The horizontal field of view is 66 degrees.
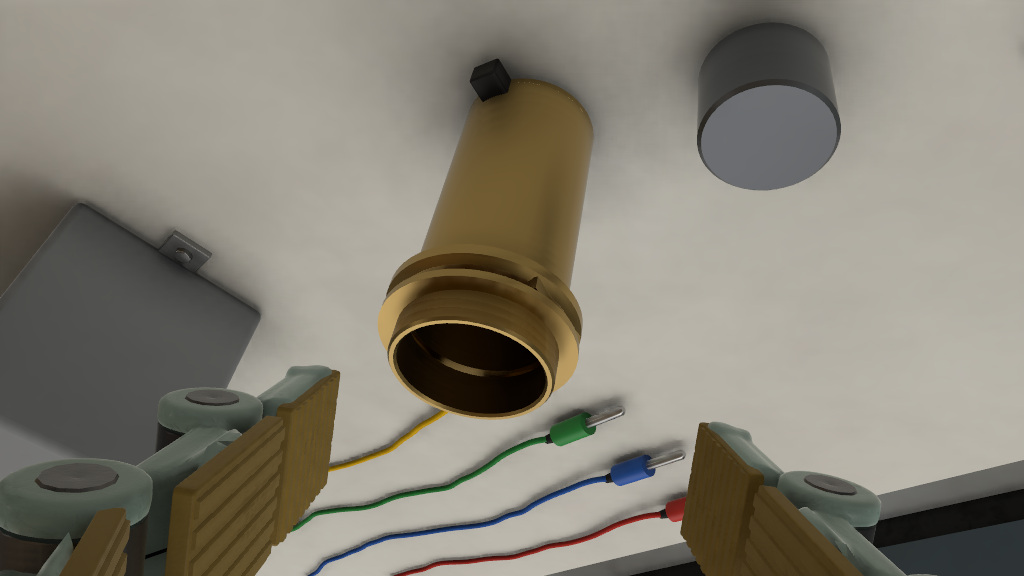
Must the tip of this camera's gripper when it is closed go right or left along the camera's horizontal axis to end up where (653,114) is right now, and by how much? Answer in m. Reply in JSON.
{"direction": "right", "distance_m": 0.060}

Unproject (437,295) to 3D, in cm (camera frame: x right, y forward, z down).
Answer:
(-2.4, 25.0, 0.2)

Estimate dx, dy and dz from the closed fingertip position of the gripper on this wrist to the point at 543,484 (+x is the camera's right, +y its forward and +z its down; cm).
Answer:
(2.4, 39.4, 10.0)

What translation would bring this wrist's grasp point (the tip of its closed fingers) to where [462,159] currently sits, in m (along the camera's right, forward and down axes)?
(-0.019, 0.108, -0.097)

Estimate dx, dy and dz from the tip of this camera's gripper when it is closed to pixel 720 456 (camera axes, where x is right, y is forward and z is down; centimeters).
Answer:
(5.1, -0.3, -0.6)

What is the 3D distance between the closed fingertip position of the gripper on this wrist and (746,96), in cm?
15.9

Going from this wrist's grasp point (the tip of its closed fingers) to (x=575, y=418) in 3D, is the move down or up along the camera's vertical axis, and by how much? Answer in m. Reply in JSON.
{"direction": "down", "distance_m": 0.036}

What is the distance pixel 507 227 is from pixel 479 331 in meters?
0.05

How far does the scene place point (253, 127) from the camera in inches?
14.68

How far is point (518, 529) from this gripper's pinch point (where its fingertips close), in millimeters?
485

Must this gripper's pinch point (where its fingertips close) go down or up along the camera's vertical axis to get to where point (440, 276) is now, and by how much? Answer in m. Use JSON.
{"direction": "up", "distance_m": 0.051}

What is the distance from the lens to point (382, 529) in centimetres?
70.2

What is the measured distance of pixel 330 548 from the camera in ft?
2.48

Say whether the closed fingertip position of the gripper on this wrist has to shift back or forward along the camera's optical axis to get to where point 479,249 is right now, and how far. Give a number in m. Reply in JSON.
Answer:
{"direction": "forward", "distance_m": 0.057}

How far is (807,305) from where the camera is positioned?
0.40m

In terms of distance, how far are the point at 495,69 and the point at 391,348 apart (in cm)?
12.7

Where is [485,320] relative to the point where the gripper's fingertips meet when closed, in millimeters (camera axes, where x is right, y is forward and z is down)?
(-8, 46, -37)

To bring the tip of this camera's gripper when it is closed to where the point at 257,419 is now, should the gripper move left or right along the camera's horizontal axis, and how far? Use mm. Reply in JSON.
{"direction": "left", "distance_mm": 54}

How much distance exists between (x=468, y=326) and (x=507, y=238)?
0.176 feet

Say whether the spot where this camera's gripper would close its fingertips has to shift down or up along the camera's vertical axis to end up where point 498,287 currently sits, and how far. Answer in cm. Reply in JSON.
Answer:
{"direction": "up", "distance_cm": 4.8}
